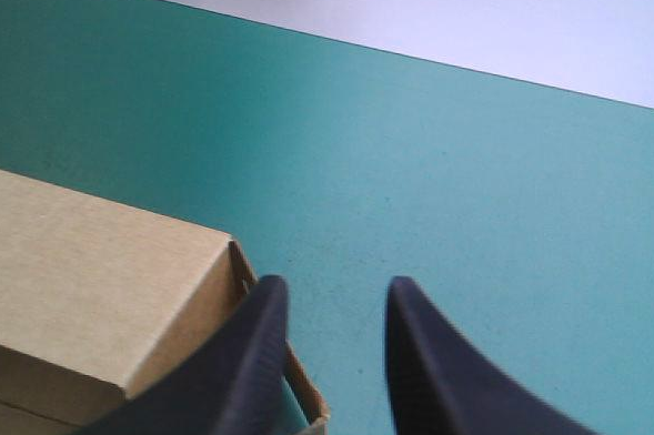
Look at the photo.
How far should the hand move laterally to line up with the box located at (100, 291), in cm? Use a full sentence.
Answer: To line the gripper up with the box located at (100, 291), it needs to move 10.6 centimetres to the left.
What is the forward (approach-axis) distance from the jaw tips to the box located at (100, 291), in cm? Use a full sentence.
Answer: The fingertips would draw even with the box located at (100, 291) after a forward move of 11.3 centimetres.
